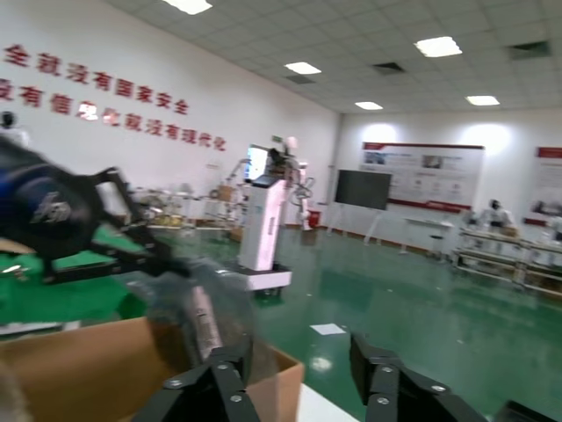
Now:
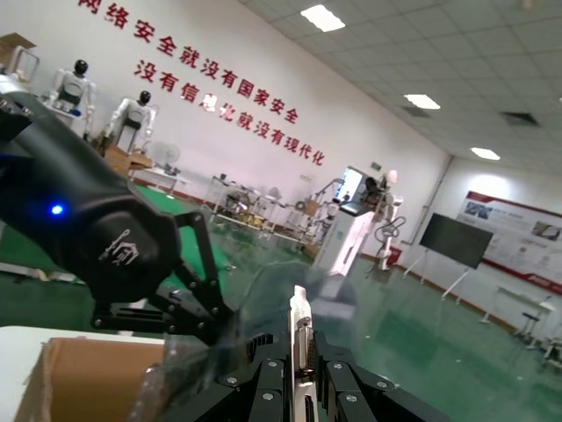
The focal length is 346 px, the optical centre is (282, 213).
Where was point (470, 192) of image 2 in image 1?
[365, 144]
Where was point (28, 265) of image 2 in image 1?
out of view
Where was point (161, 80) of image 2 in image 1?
[22, 96]
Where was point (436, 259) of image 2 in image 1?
[352, 211]
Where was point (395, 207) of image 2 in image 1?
[302, 170]
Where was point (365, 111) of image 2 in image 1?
[253, 88]
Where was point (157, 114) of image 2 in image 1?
[30, 135]
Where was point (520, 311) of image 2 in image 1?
[427, 235]
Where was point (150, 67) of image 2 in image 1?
[4, 83]
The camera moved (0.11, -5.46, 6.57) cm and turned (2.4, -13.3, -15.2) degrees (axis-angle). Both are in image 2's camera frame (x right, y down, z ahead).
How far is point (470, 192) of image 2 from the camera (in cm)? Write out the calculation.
Same point in image 1: (365, 144)
Lens distortion: small
Without the rotation = (365, 144) rotated by (-2.4, 13.3, 15.2) degrees = (470, 191)
Disparity in y = 191 - 192 = -1 px, too small to triangulate
Estimated depth ≈ 719.3 cm
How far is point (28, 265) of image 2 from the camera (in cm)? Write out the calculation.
Same point in image 1: out of view, so can't triangulate
Estimated depth ≈ 218.1 cm
